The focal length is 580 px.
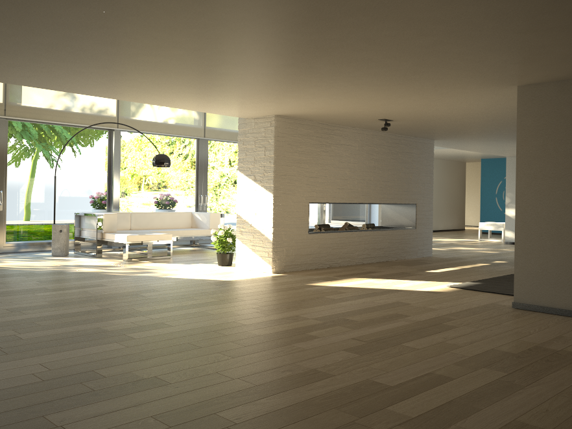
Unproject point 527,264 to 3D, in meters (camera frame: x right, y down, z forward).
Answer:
(2.08, 0.43, 5.01)

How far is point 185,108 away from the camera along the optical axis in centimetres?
663

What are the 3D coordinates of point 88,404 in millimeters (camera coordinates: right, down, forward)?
(-874, 839, 2558)

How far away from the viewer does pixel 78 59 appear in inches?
170

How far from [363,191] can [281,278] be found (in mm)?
2319

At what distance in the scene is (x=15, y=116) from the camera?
8.69 metres

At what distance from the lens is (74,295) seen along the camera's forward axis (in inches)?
207

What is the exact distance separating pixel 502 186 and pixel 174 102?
498 inches

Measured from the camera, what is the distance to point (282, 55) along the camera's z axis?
13.4 ft

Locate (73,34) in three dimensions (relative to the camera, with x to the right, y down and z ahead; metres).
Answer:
(-1.36, -1.15, 3.62)

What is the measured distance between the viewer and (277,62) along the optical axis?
4.31 m

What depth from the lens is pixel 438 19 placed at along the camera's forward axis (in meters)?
3.22

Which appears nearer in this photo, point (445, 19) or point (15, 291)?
point (445, 19)

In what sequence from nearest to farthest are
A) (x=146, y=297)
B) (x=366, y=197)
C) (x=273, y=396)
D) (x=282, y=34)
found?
(x=273, y=396), (x=282, y=34), (x=146, y=297), (x=366, y=197)

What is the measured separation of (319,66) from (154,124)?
21.6ft

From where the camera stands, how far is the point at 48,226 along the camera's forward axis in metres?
9.28

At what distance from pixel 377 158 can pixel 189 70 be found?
14.7 ft

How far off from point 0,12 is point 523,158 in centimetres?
416

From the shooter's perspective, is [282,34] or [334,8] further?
[282,34]

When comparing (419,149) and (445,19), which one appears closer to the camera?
(445,19)

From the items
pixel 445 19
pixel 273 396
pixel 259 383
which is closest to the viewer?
pixel 273 396

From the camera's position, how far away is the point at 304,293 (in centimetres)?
564

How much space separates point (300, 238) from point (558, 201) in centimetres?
335
